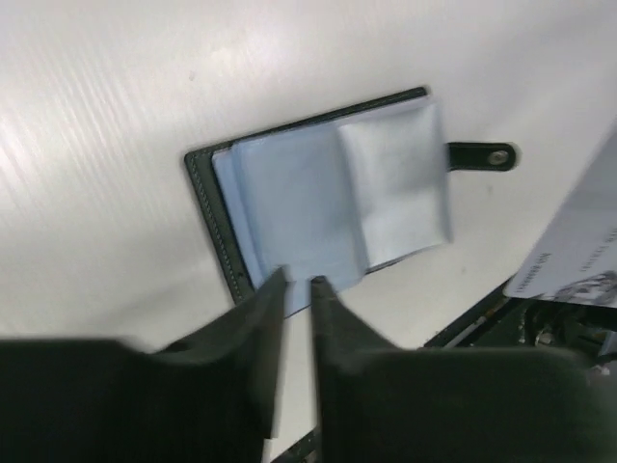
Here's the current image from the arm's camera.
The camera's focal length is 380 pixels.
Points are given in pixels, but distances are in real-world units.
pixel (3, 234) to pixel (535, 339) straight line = 400 mm
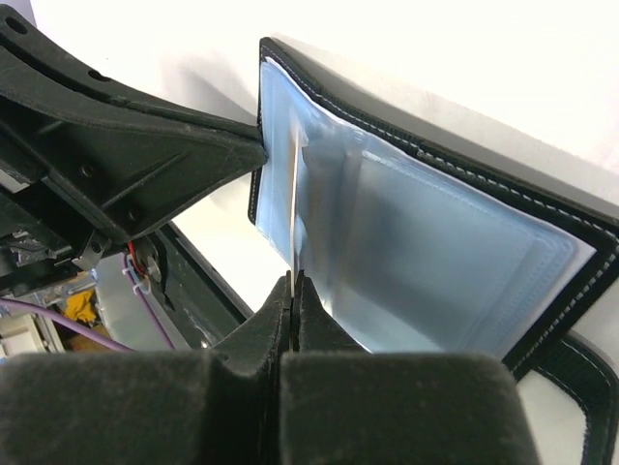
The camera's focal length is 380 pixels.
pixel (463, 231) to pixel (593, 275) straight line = 34 mm
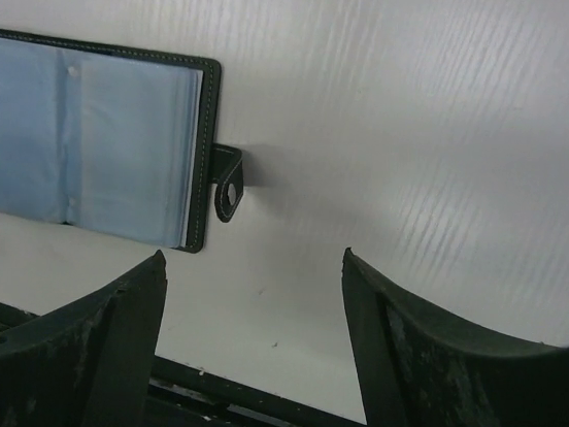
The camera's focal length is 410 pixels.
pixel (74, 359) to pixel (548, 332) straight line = 227 mm
